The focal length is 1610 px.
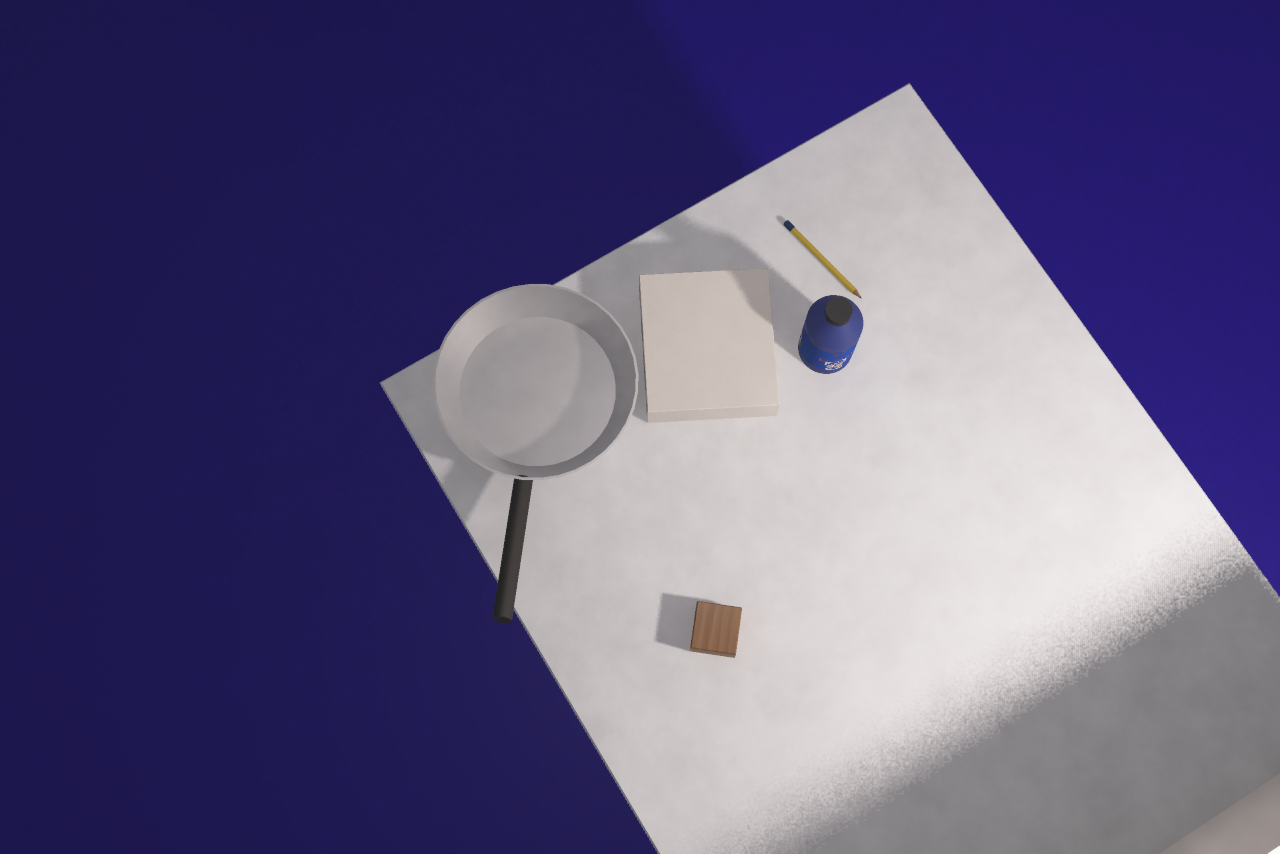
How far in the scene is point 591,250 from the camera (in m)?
2.745

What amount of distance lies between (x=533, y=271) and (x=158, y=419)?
0.671m

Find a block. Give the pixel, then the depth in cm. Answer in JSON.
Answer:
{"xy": [716, 629], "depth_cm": 181.1}

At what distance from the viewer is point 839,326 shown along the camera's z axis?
181.2cm

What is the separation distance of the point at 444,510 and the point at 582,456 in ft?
2.607

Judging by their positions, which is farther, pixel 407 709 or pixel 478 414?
pixel 407 709

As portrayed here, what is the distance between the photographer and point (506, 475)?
1.840 metres

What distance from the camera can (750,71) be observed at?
2.837 meters

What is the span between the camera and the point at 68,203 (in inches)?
108.86

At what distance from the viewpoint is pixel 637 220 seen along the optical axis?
2761 millimetres

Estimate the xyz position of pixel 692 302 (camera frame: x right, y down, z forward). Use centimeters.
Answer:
(6.2, -14.7, 189.5)

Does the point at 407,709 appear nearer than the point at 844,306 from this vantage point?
No

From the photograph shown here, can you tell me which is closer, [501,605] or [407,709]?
[501,605]

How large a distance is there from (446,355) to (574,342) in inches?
6.09

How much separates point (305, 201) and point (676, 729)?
1354 mm

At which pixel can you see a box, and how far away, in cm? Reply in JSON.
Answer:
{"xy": [708, 345], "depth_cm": 188.1}

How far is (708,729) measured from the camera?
1.808 m

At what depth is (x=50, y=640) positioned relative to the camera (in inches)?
100.91

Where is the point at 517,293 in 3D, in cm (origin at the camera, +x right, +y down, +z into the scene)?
(-14.6, -15.9, 190.7)
